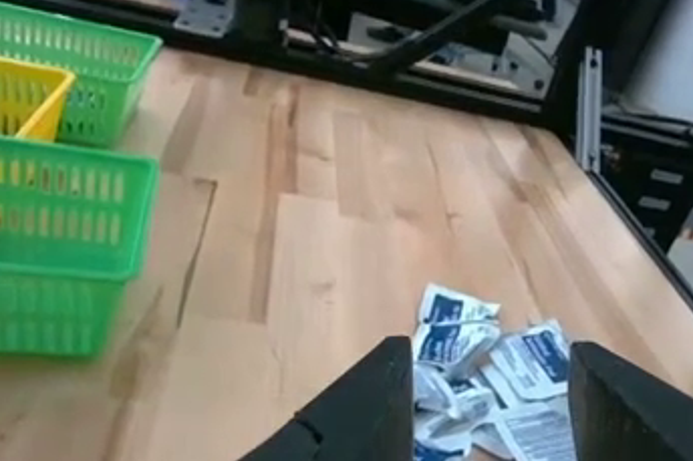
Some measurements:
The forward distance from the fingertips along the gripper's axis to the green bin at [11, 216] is 0.243 m.
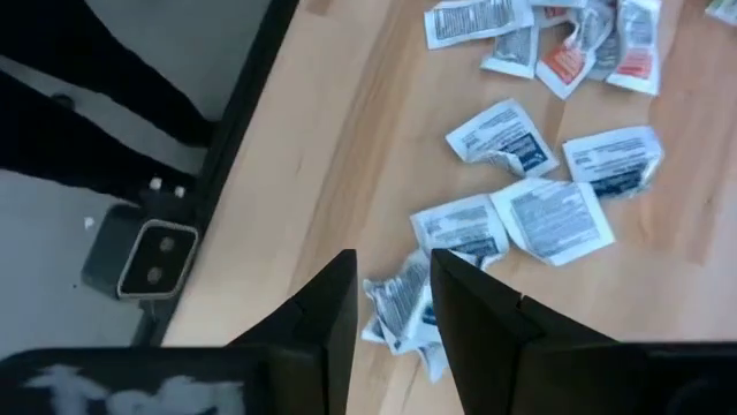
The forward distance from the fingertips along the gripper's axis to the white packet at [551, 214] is 0.092 m.
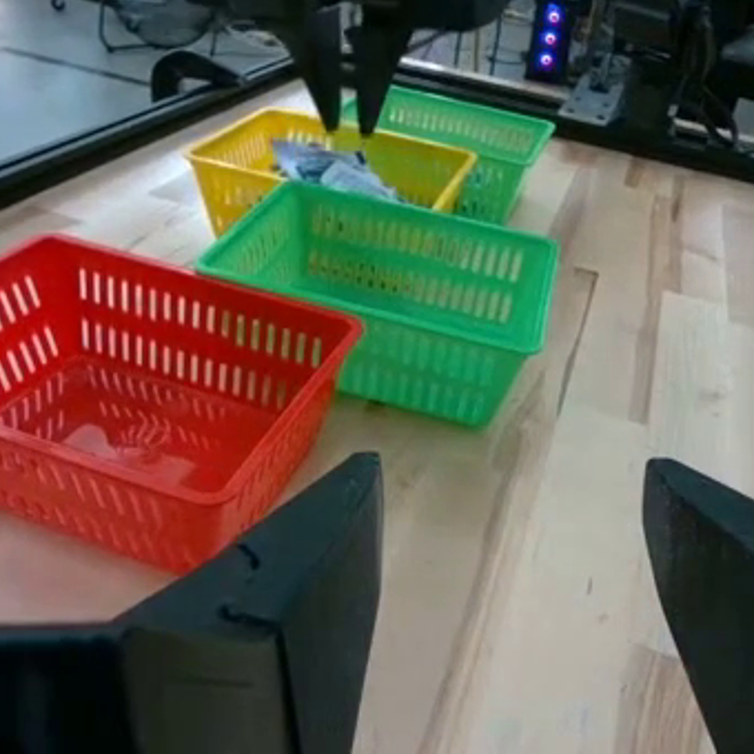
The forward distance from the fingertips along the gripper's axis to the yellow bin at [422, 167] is 0.407 m.
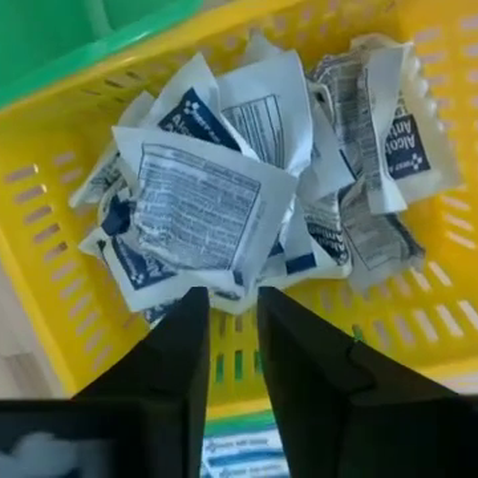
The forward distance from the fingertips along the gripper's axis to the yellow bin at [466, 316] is 0.026 m.
